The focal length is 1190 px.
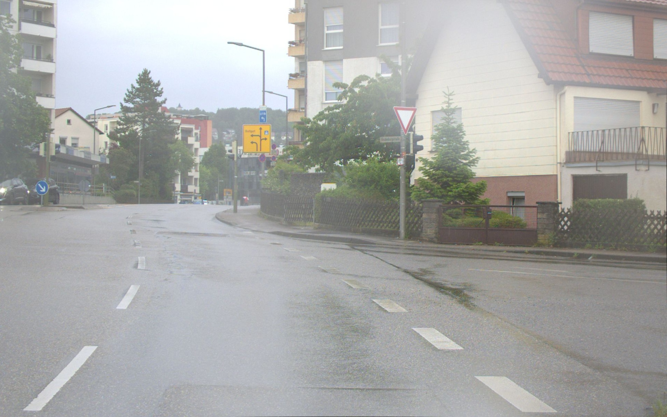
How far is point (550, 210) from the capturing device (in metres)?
28.9

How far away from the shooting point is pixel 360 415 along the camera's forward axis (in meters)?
7.97

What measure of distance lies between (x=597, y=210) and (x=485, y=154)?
295 inches

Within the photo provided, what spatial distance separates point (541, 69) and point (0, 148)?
49.0 metres

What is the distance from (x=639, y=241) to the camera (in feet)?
90.2

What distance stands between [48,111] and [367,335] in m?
66.3

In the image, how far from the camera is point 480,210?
31852 mm

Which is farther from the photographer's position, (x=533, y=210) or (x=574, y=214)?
(x=533, y=210)

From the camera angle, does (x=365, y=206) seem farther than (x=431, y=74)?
No

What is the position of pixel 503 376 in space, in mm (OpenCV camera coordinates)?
(1399, 1387, 9661)

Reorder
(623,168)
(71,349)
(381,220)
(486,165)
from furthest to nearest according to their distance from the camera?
1. (486,165)
2. (381,220)
3. (623,168)
4. (71,349)

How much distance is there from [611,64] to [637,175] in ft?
14.8

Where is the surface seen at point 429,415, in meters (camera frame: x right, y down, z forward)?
(0.65, 1.40, 7.91)

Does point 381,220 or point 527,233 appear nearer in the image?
point 527,233

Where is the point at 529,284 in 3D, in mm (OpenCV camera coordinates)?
(3025, 1208, 18121)

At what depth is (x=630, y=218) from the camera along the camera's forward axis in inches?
1086

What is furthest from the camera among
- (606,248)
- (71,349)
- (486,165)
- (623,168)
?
(486,165)

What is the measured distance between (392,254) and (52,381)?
16.7m

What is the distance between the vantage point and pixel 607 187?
31.6 meters

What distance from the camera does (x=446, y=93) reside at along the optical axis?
37.9 meters

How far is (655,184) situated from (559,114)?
4.00 meters

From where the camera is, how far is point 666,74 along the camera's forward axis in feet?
112

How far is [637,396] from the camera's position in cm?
899
